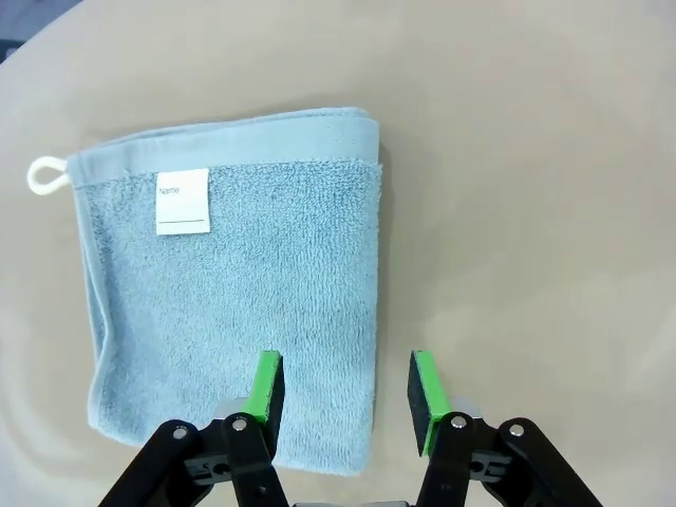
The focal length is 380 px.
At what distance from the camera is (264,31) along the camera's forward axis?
175 millimetres

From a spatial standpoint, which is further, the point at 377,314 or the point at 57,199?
the point at 57,199

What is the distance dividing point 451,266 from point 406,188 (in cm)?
4.4

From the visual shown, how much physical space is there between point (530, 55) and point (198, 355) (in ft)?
0.772

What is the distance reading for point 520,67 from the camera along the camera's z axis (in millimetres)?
159

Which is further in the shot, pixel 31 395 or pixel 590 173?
pixel 31 395

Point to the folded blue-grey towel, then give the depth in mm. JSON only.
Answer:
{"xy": [244, 297], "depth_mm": 184}

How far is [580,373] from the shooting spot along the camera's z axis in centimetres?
18.1

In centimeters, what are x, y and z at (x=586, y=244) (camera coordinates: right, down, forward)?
(12.8, -0.9, 16.9)

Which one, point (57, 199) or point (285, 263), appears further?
point (57, 199)

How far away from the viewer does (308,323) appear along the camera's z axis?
0.587ft

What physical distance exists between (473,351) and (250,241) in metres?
0.125

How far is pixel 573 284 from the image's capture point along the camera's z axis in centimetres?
17.4

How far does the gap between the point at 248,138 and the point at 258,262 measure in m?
0.057

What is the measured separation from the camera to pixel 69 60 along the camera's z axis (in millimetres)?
194

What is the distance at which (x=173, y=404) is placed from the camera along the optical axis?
0.200 metres

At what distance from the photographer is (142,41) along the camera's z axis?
0.607 feet

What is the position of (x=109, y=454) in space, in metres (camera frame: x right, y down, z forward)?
(-0.192, 0.162, 0.251)
